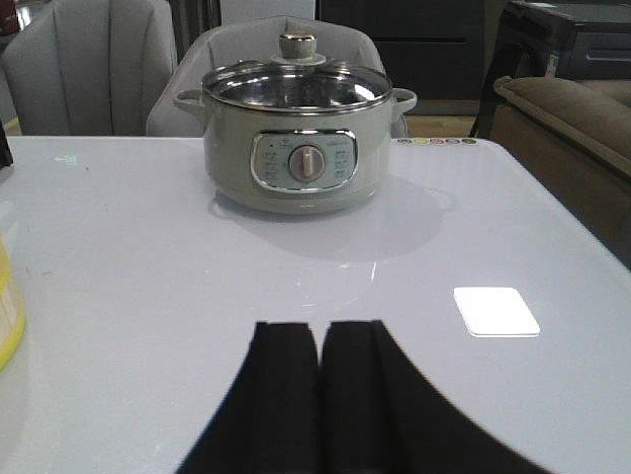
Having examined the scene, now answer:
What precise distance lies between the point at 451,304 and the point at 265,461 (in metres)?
0.424

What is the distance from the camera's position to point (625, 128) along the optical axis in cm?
114.8

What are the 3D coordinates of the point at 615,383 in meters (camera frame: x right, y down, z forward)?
(0.240, 0.117, 0.406)

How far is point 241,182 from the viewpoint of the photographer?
583mm

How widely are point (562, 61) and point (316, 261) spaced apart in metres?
1.512

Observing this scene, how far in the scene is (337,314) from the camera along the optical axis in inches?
18.12

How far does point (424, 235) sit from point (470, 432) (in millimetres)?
520

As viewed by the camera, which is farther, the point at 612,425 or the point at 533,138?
the point at 533,138

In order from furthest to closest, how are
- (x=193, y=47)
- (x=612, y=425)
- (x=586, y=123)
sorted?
1. (x=586, y=123)
2. (x=193, y=47)
3. (x=612, y=425)

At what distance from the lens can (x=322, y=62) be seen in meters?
0.605

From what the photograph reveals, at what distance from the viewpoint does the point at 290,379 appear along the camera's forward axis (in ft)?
0.342

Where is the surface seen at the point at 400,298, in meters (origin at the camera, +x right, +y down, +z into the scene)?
(0.083, 0.059, 0.486)

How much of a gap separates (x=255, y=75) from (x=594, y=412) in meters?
0.501

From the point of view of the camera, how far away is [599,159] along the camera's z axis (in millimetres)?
1177

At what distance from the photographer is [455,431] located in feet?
0.278

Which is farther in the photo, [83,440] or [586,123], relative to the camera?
[586,123]

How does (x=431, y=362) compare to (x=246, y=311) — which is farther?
(x=246, y=311)

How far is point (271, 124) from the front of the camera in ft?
1.761

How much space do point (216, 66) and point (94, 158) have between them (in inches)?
12.52

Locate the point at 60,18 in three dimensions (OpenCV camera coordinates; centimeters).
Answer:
(-70.1, -59.9, 136.4)

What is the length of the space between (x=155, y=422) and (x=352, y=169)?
0.337 meters

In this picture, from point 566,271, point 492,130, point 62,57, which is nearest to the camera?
point 566,271

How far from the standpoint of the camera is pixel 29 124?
55.69 inches
